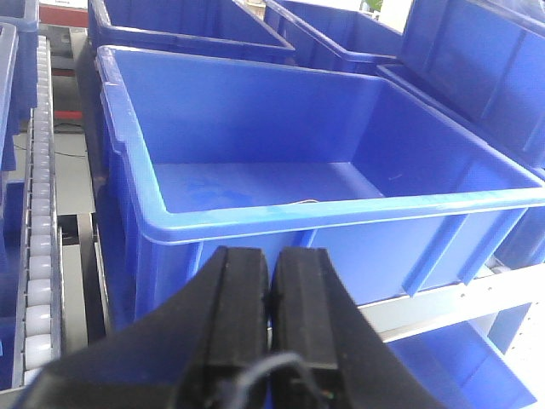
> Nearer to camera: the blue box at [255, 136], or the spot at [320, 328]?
the spot at [320, 328]
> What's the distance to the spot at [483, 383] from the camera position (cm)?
91.8 centimeters
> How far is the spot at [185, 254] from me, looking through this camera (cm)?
31.0 centimeters
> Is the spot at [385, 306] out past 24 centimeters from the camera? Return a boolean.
true
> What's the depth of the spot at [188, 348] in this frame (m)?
0.068 meters
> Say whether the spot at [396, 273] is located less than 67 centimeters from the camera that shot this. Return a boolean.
true
